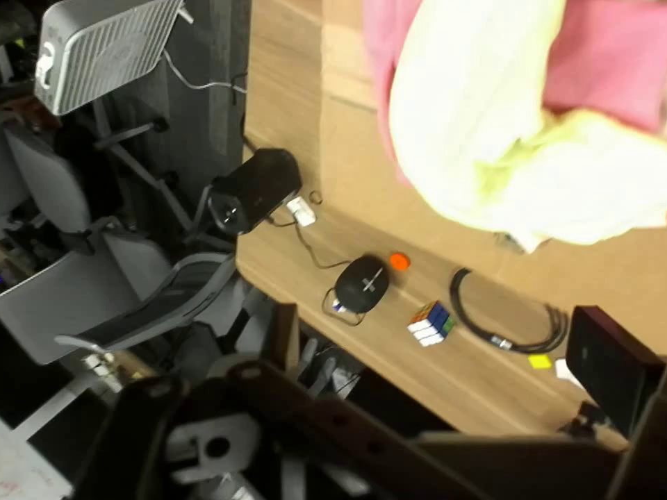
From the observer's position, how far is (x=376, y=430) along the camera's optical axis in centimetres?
8.9

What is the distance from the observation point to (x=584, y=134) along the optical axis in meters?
0.336

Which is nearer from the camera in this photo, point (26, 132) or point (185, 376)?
point (26, 132)

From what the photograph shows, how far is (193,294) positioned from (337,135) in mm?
1600

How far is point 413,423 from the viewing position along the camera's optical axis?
2.408 m

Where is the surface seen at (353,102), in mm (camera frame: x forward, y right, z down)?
(514, 21, -149)

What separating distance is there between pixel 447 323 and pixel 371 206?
511 mm

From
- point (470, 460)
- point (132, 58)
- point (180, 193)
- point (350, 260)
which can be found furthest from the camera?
point (180, 193)

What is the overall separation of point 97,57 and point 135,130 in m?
0.792

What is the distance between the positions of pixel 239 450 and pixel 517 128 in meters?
0.302

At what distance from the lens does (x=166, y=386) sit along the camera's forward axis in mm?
108

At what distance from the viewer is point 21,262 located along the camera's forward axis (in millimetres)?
2849

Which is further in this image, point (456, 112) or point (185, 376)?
point (185, 376)

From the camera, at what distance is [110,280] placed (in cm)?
263.7

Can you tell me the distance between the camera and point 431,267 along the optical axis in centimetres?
99.2

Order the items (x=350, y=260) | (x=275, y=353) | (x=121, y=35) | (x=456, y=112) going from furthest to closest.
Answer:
1. (x=121, y=35)
2. (x=350, y=260)
3. (x=456, y=112)
4. (x=275, y=353)

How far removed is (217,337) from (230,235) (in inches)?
43.84

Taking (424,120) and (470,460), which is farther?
(424,120)

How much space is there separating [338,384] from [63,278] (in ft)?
5.337

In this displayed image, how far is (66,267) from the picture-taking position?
2457 millimetres

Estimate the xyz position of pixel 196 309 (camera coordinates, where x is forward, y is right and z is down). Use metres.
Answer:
(1.877, -0.504, 0.219)

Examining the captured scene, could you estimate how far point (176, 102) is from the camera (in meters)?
2.412

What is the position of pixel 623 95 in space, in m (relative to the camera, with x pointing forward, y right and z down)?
(0.312, 0.178, -0.095)
